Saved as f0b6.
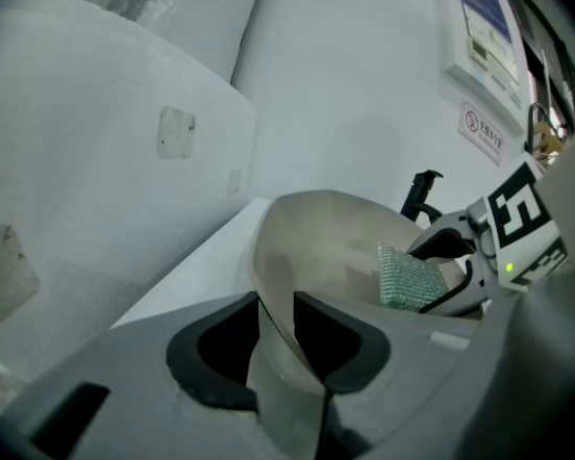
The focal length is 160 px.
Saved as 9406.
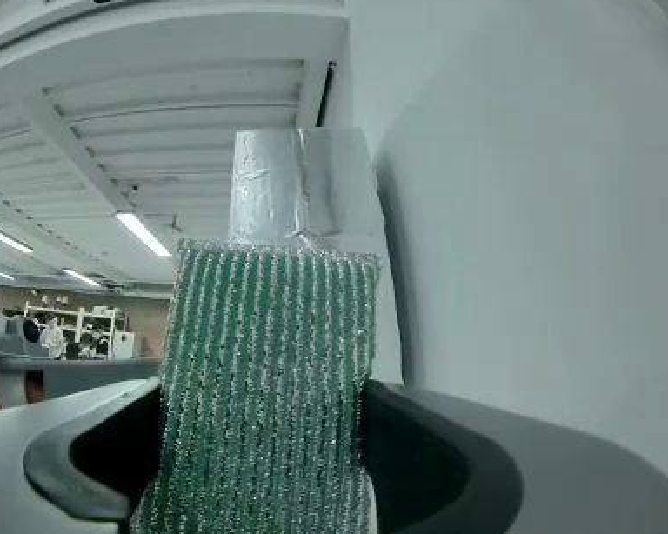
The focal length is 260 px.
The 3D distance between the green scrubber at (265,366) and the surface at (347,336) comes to 34 millimeters.
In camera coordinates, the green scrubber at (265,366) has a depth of 94 millimeters.
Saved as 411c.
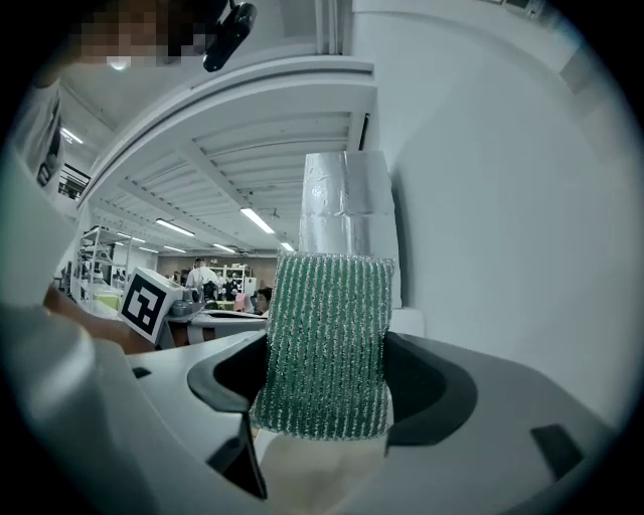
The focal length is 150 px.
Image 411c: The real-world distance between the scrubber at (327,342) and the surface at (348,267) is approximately 46 millimeters.
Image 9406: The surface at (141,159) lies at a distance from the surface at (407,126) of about 2181 millimeters.
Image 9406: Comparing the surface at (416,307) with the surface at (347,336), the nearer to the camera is the surface at (347,336).
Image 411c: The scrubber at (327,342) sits 74 millimeters from the camera.
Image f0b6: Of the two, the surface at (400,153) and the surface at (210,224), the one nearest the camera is the surface at (210,224).
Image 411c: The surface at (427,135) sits 354 millimeters from the camera.
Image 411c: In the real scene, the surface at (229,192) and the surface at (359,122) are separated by 2121 millimeters, point to point.
